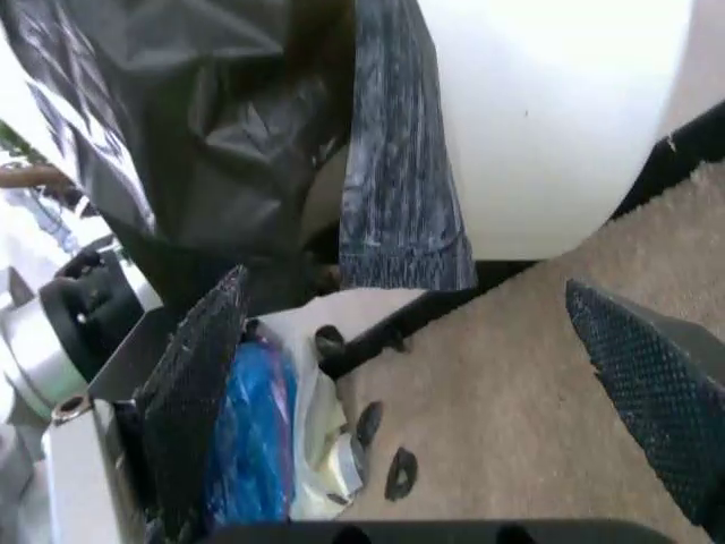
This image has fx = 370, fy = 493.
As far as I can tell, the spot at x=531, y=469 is 42 cm from the camera.
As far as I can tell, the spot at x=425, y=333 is 68 cm from the camera.
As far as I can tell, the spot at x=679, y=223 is 42 cm from the camera.
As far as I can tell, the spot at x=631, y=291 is 42 cm from the camera.
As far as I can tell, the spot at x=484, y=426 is 50 cm from the camera.
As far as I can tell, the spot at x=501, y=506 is 43 cm from the camera.
